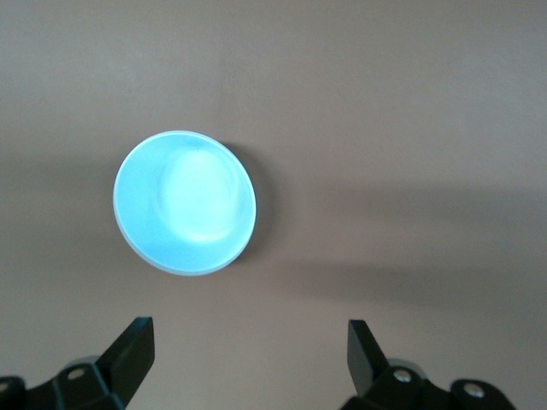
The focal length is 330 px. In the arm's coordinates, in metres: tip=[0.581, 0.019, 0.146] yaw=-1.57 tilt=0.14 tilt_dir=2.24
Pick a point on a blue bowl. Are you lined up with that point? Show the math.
Blue bowl: at (185, 202)
Where the gripper would land: (279, 236)
Error right in the picture ≈ -0.089 m
Error up in the picture ≈ 0.034 m
Picture right, in the arm's axes = (cos(yaw), sin(yaw)) = (cos(-1.57), sin(-1.57)) = (0.001, -1.000)
Picture up, in the arm's axes = (-sin(yaw), cos(yaw)) = (1.000, 0.001)
Move = error right * picture right + error up * picture up = -0.089 * (0.001, -1.000) + 0.034 * (1.000, 0.001) = (0.034, 0.089) m
Goal = tip + move = (0.581, 0.019) + (0.034, 0.089) = (0.615, 0.108) m
Distance to move = sqrt(0.034^2 + 0.089^2) = 0.095 m
Lined up (within 0.02 m)? 0.095 >= 0.02, so no
